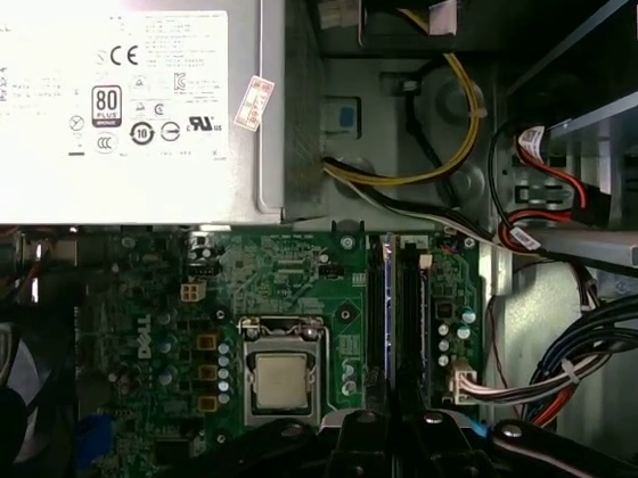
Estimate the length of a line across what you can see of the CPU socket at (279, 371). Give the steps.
Physical size ≈ 4.6 cm
Edge pixels: (245, 371), (324, 371)
Apparent size = 324 - 245 = 79 px
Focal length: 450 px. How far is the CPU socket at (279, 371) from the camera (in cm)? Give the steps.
Distance from the camera = focal length * physical size / apparent size = 450 * 4.6 / 79 = 26.2 cm
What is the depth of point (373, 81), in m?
0.28
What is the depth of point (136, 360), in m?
0.27
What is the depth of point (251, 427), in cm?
26.8
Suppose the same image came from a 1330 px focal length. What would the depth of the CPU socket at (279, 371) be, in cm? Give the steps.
Distance from the camera = focal length * physical size / apparent size = 1330 * 4.6 / 79 = 77.4 cm
